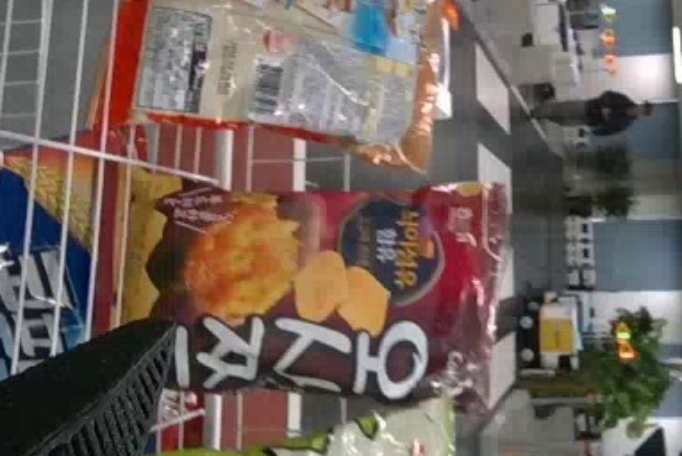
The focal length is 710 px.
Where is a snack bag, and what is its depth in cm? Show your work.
Location: (347, 294)
Edges: (125, 273), (495, 296)
Size in pixels = sqrt((495 - 125)**2 + (296 - 273)**2) = 371 px
Physical size ~ 22.9 cm
Depth = focal length * physical size / size in pixels = 710 * 22.9 / 371 = 43.8 cm
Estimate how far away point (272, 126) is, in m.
0.438
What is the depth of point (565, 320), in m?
6.742
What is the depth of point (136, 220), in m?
0.407
